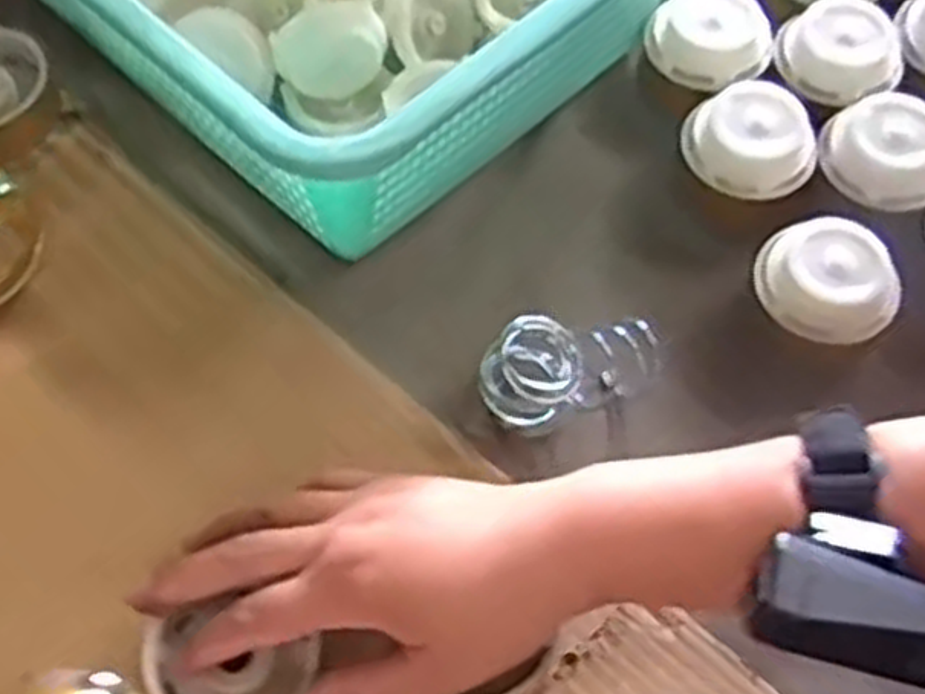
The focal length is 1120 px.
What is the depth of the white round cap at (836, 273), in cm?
51.9
